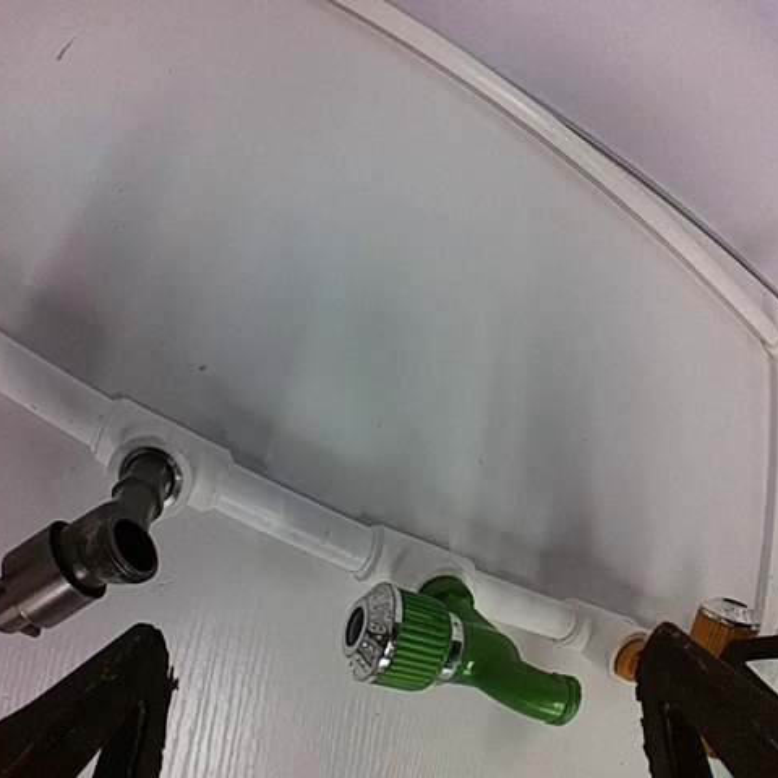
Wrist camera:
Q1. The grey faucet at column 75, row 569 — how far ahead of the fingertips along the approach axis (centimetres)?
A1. 3.0 centimeters

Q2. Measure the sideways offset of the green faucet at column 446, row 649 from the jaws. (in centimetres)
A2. right by 1.2 centimeters

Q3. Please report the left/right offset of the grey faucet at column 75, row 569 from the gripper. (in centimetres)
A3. left by 9.3 centimeters

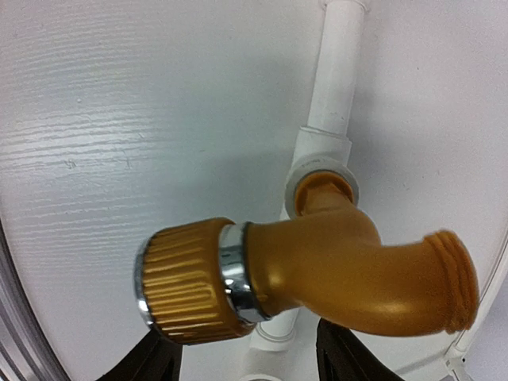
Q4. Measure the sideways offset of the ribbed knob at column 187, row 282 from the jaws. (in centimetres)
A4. left by 1.7 centimeters

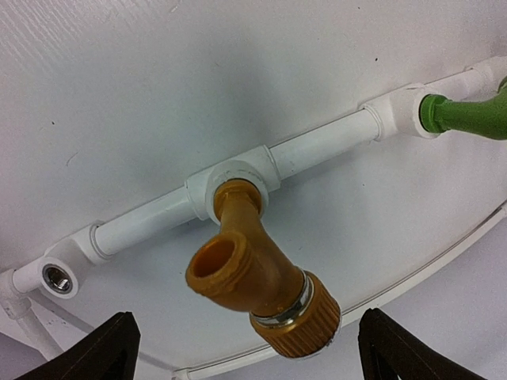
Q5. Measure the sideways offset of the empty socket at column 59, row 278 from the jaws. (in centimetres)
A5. left by 14.3 centimeters

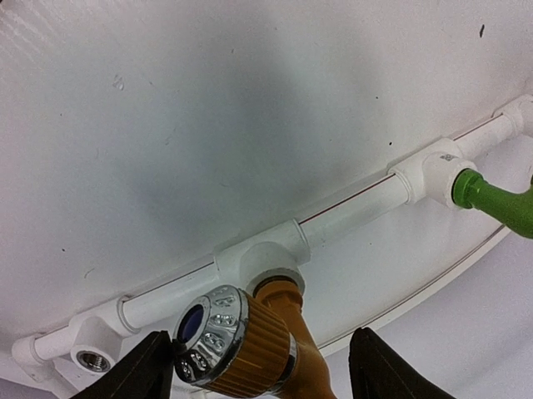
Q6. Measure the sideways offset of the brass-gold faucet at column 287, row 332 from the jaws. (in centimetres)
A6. right by 0.8 centimeters

